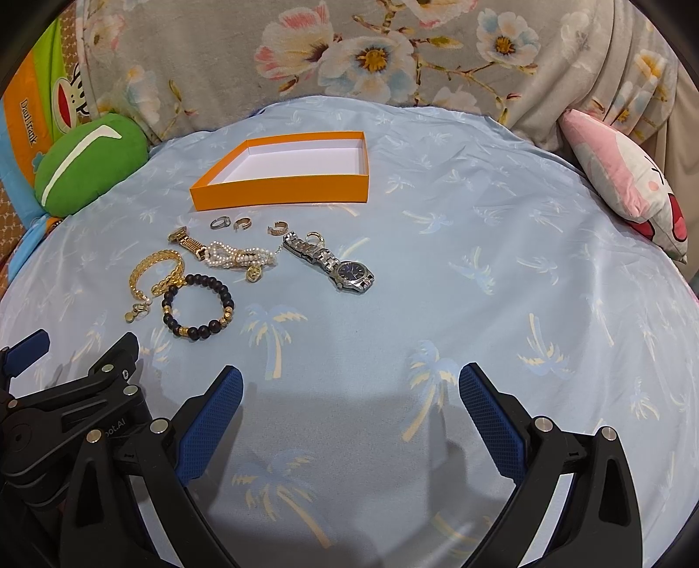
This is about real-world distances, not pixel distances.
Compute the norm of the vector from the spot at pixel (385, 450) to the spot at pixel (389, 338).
66 millimetres

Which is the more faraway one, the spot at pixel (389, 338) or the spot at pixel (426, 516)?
The spot at pixel (389, 338)

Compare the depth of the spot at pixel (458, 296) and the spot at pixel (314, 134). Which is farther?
The spot at pixel (314, 134)

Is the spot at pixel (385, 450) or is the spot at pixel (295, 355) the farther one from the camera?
The spot at pixel (295, 355)

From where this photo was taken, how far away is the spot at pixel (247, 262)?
197 millimetres

